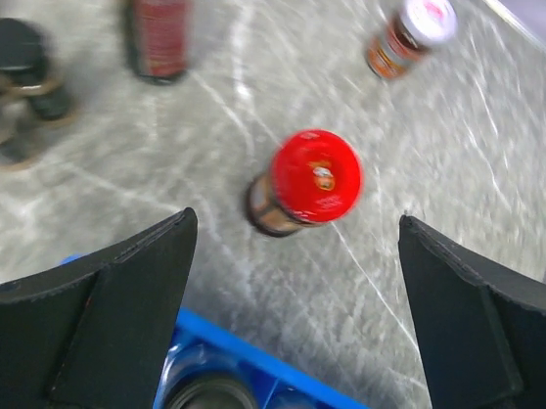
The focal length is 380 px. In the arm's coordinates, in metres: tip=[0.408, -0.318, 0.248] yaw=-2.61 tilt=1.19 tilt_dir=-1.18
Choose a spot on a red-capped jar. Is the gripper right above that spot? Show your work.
Red-capped jar: pixel (315, 176)
Spot straight below the gripper: (228, 261)
Offset right in the image ≈ 0.039 m
Offset up in the image ≈ 0.049 m
Image right, in the arm's axes = (cos(yaw), sin(yaw)) = (cos(-2.61), sin(-2.61)) = (-0.862, -0.507)
Image up, in the arm's axes = (-sin(yaw), cos(yaw)) = (0.507, -0.862)
Move = offset right * image right + offset up * image up = 0.039 * (-0.862, -0.507) + 0.049 * (0.507, -0.862) = (-0.009, -0.062) m
Target = tip + move = (0.408, -0.318) + (-0.009, -0.062) = (0.399, -0.380) m
Distance to move = sqrt((-0.009)^2 + (-0.062)^2) = 0.063 m
Lined up (within 0.02 m)? 0.063 >= 0.02, so no
